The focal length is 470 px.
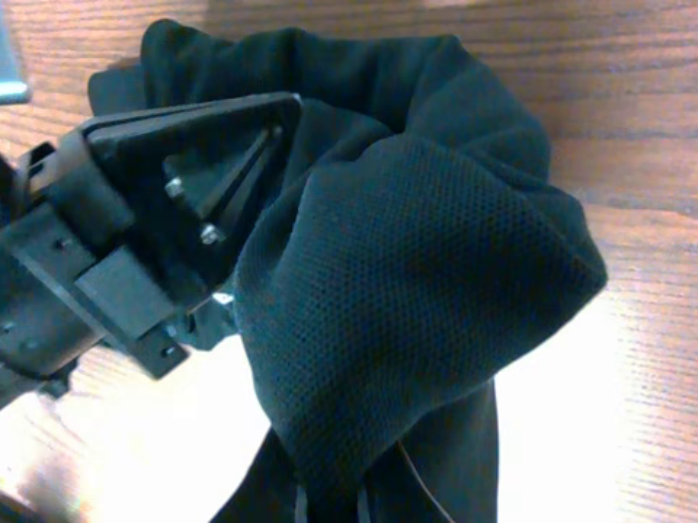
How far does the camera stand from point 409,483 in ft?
0.201

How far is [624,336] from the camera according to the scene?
0.739 feet

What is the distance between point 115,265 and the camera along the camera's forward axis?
0.126 meters

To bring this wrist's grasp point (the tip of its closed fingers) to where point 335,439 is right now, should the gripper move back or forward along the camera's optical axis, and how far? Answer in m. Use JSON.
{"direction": "back", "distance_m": 0.024}

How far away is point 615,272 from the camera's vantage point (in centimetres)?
21.9

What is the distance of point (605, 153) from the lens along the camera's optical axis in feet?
0.684

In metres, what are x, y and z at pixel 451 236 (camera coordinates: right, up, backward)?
(0.018, 0.005, -0.084)

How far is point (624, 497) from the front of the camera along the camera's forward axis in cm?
24.6

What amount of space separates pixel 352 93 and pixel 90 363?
1.095ft

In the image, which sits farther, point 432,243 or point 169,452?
point 169,452

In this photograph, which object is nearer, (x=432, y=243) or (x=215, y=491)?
(x=432, y=243)

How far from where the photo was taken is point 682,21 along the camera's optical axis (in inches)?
7.33

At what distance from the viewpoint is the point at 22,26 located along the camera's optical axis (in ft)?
1.066

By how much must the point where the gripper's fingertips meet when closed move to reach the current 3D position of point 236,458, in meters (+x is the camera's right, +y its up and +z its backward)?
(-0.082, -0.116, -0.262)

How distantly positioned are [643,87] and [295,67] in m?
0.151

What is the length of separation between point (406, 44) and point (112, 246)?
6.19 inches

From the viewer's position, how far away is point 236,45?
0.765 feet

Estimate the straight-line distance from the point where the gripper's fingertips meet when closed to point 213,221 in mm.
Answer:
98

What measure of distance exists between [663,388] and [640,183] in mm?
97

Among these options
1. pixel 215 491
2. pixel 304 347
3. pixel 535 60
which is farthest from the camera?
pixel 215 491

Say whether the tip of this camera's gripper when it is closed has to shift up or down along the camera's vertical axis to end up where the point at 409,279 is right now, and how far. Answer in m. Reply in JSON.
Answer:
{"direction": "up", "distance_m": 0.031}

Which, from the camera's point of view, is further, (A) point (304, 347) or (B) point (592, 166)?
(B) point (592, 166)

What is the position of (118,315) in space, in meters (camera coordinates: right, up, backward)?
(-0.065, -0.015, -0.130)

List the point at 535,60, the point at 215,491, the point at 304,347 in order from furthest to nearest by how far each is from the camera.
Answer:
the point at 215,491, the point at 535,60, the point at 304,347

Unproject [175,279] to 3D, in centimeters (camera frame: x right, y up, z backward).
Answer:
(-5.9, -0.6, -15.7)

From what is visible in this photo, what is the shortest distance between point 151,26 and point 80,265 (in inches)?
7.61

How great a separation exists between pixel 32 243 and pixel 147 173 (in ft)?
0.142
